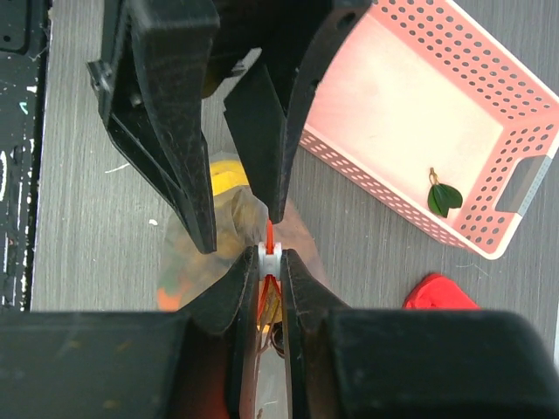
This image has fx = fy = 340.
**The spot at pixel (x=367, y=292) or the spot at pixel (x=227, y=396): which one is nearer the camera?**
the spot at pixel (x=227, y=396)

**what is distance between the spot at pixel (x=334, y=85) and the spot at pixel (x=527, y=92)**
~23.0 cm

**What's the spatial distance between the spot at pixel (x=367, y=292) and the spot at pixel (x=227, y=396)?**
~40.3 cm

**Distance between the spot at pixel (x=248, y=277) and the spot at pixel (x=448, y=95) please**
~46.0 cm

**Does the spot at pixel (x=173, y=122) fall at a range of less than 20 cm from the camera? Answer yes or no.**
yes

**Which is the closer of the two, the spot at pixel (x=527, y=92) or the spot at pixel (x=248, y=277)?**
the spot at pixel (x=248, y=277)

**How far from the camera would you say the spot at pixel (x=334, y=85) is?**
~41.8 cm

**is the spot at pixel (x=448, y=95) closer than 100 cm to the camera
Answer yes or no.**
yes

